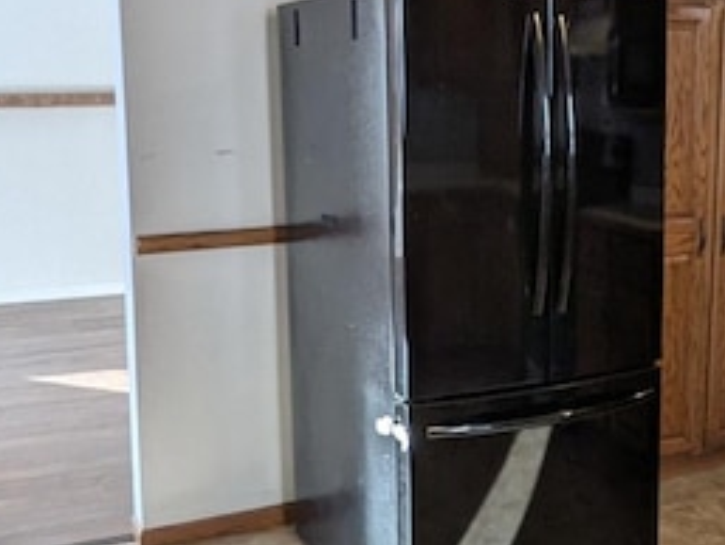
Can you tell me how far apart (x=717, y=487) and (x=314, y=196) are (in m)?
1.89

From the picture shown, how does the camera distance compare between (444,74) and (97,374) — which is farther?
(97,374)

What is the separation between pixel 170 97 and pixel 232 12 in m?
0.33

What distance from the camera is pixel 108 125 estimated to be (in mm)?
7561

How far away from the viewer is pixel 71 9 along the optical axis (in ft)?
24.0

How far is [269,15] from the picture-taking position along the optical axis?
329 cm

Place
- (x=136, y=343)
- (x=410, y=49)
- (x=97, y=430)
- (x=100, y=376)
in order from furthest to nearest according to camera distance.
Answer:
(x=100, y=376) → (x=97, y=430) → (x=136, y=343) → (x=410, y=49)

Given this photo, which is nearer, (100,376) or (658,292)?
(658,292)

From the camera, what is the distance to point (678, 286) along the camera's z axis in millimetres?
3749

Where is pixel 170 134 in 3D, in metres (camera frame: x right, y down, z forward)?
(-0.60, -0.43, 3.21)

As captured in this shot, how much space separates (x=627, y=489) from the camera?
2828 mm

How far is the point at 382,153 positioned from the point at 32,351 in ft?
13.0

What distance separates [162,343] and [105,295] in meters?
4.46

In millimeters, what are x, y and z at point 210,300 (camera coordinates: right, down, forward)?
(-489, 87, 3339)

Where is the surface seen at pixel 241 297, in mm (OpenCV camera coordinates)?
(-394, 79, 3378)

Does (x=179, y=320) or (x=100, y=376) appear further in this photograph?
(x=100, y=376)

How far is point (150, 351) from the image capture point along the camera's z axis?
3281mm

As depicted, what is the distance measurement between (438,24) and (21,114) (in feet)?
18.0

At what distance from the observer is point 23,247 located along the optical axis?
7395mm

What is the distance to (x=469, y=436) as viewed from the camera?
8.58 ft

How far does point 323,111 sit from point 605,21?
82 centimetres

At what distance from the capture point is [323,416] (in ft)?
10.3

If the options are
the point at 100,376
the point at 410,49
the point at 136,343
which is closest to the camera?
the point at 410,49
